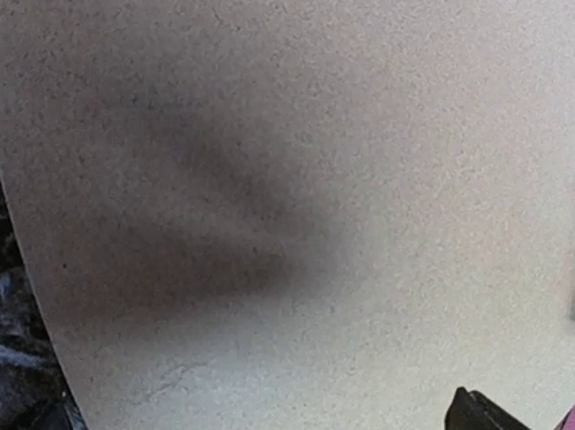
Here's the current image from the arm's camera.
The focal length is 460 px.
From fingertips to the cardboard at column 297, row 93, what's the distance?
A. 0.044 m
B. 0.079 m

B. 0.079 m

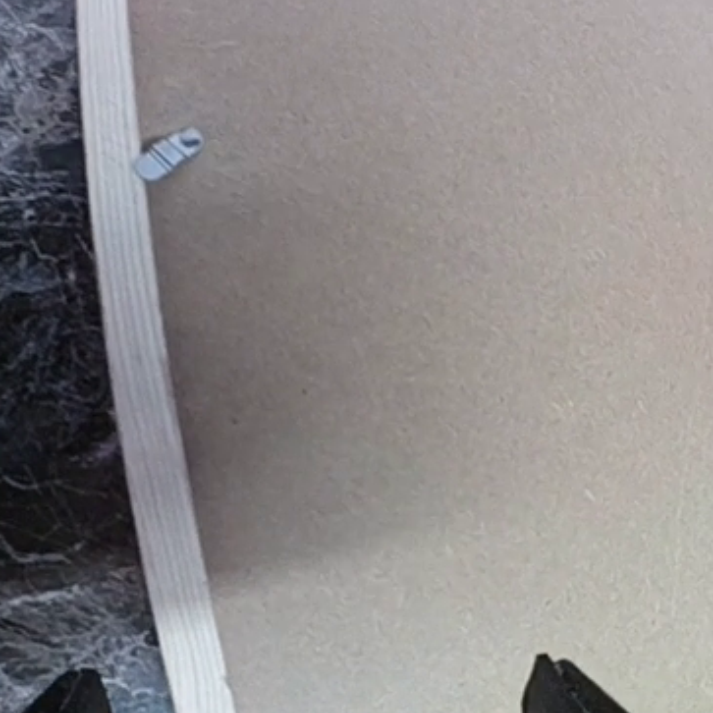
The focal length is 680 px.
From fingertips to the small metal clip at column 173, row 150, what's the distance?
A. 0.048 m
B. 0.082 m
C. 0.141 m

C. 0.141 m

